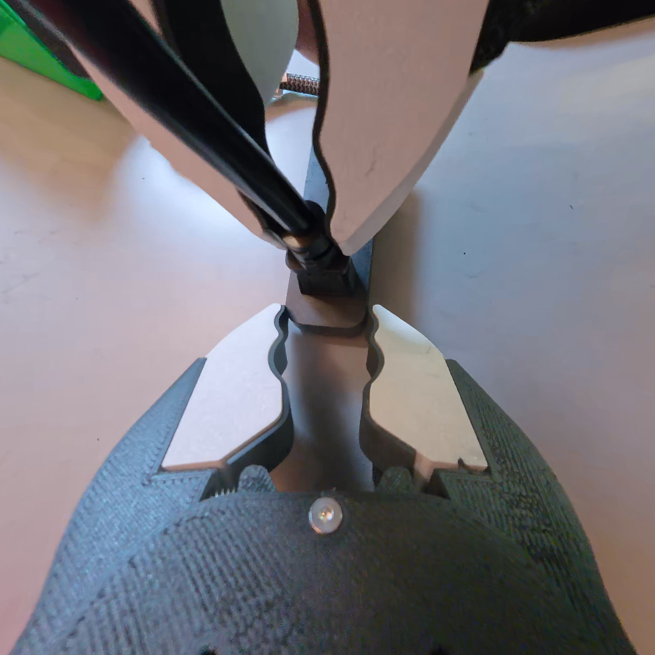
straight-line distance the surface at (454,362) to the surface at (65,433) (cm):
20.0
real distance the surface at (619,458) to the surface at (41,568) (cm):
27.5
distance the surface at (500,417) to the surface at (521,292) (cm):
9.6
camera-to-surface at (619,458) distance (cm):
12.0
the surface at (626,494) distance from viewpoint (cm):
11.7
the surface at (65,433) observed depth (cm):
15.0
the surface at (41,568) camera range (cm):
13.5
